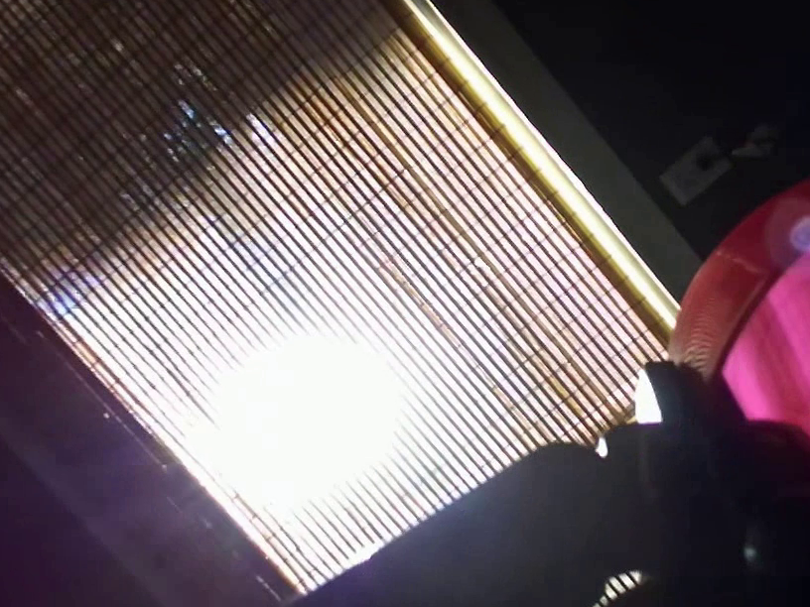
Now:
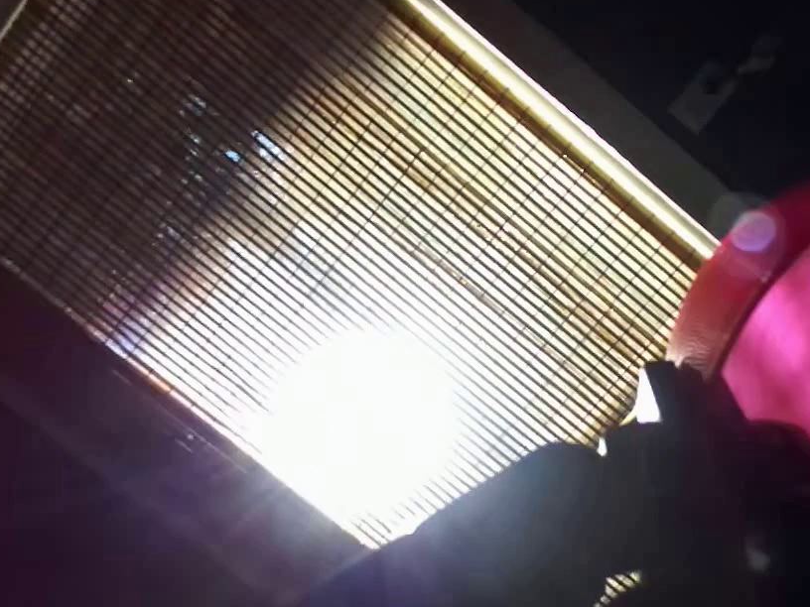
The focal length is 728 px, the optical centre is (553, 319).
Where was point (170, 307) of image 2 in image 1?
[114, 276]
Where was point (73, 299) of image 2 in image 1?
[11, 249]
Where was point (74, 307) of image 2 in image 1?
[10, 259]
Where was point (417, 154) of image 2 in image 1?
[400, 172]
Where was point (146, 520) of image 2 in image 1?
[40, 495]
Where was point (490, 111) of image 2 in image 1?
[482, 144]
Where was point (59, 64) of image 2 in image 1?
[47, 9]
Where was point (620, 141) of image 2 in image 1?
[607, 198]
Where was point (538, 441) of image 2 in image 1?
[469, 484]
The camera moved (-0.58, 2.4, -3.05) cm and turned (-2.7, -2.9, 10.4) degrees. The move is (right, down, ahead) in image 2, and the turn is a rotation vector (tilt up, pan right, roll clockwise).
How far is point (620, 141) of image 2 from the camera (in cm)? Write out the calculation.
Match in image 1: (607, 198)
Lens distortion: small
With the camera's turn undone = (607, 198) rotated by (2.7, 2.9, -10.4) degrees = (618, 151)
Parallax in y = 151 - 141 = 10 px
Pixels from centre = 151 - 319 = -168 px
Depth = (focal length × move down - pixels from centre × move ahead) / parallax = (728 × 2.4 - (-168) × (-3.05)) / 10 = (1747.2 - 512.4) / 10 = 1234.8 / 10 = 123.5 cm
